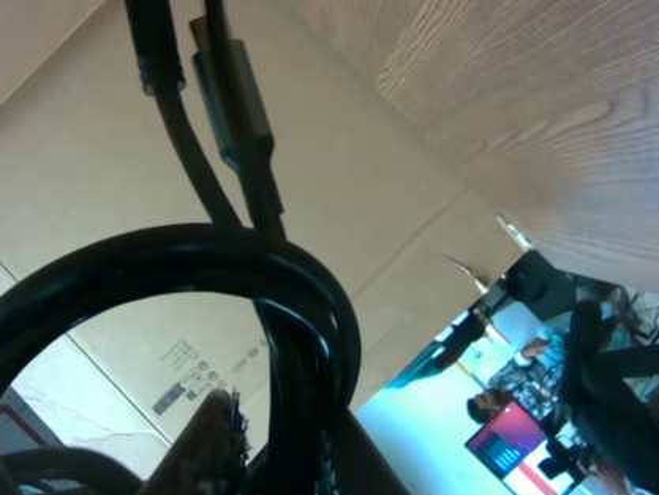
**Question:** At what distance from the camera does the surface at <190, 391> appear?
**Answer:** Somewhere near 34.0 inches.

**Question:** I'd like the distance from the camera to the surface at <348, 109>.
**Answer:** Estimated at 33.5 inches.

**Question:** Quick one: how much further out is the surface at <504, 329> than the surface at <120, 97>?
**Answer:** Looks like 97.9 inches.

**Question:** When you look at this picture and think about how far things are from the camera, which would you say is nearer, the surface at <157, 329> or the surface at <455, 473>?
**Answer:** The surface at <157, 329>, I think.

